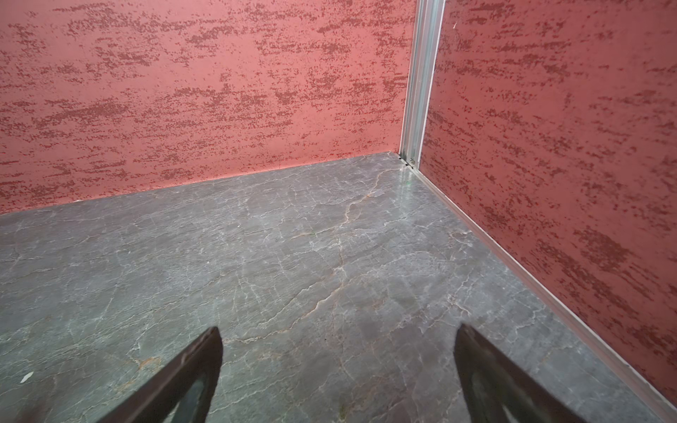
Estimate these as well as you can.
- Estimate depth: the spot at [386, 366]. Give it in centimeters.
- approximately 18.8 cm
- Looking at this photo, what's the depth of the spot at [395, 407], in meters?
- approximately 0.168 m
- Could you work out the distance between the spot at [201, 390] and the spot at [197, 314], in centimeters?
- approximately 17.3 cm
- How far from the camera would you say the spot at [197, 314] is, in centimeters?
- approximately 23.0 cm
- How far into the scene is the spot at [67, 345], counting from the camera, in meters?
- approximately 0.211 m
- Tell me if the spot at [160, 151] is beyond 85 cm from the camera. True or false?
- false
